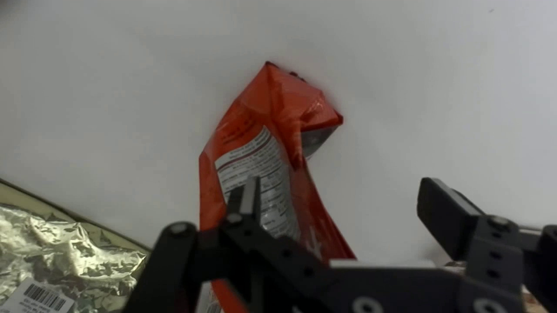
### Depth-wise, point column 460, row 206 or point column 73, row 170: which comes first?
point column 460, row 206

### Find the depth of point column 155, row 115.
10.5 in

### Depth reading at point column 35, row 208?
14.9 in

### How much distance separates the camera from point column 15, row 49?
9.7 in

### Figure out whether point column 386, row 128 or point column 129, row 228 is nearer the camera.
point column 386, row 128

